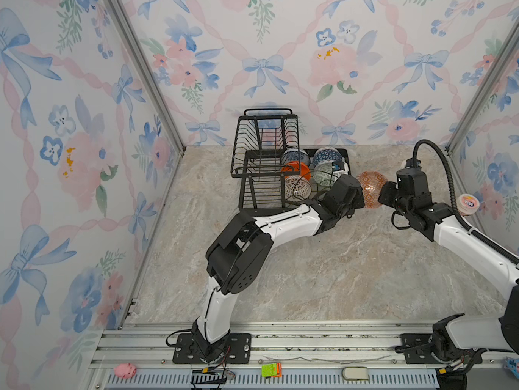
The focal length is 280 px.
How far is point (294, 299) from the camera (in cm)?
83.9
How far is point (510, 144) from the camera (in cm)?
92.2
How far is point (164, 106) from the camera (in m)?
1.073
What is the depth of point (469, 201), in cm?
92.6
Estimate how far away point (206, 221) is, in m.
1.002
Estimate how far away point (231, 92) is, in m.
1.057
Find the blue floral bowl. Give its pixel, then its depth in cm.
(293, 154), 112.0 cm
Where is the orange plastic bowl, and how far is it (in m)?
(292, 169), 0.808 m
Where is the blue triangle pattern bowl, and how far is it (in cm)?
(326, 153), 112.6 cm
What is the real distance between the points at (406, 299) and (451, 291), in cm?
14.6
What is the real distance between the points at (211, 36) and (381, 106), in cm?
65.7
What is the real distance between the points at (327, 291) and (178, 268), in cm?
47.2
